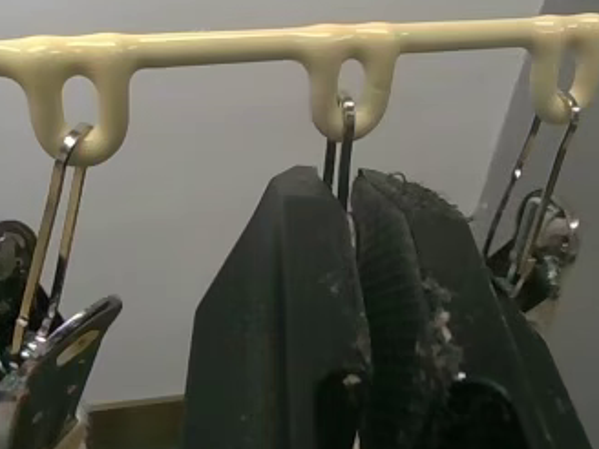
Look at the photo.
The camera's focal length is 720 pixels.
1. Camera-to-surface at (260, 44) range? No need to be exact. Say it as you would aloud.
eleven centimetres
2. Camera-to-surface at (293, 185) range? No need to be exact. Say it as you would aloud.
nine centimetres
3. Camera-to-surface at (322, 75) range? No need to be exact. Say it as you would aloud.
eleven centimetres
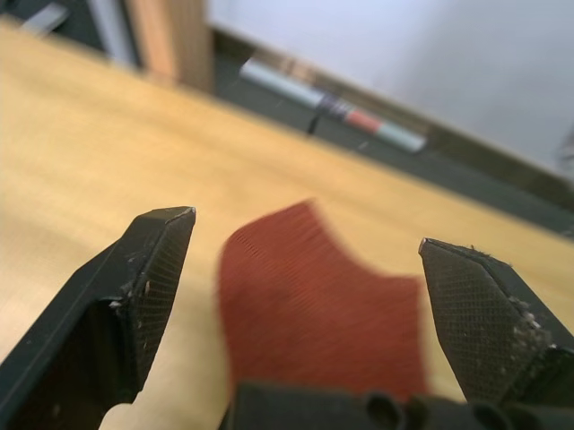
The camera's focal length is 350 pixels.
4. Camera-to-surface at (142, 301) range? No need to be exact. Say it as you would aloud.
six centimetres
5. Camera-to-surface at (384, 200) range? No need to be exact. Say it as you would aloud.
twenty centimetres
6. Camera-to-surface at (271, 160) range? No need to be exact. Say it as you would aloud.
twenty-one centimetres
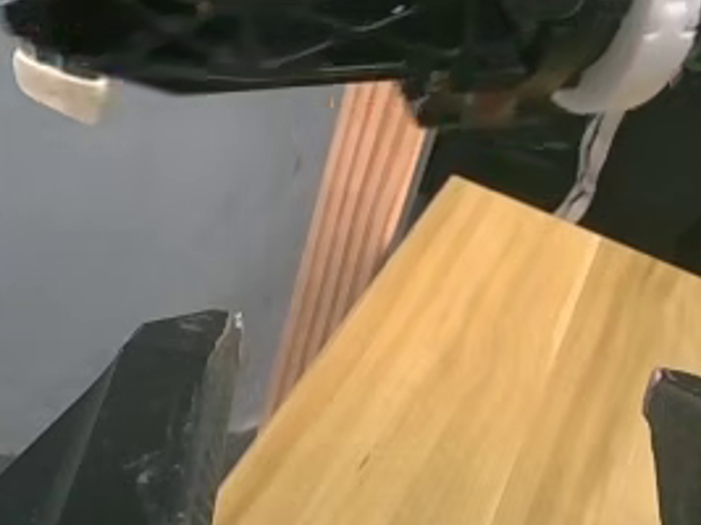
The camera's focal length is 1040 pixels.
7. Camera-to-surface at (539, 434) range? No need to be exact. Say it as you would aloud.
forty-seven centimetres
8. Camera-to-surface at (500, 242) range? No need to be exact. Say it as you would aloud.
sixty-three centimetres
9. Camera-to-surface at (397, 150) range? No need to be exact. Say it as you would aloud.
fifty-five centimetres
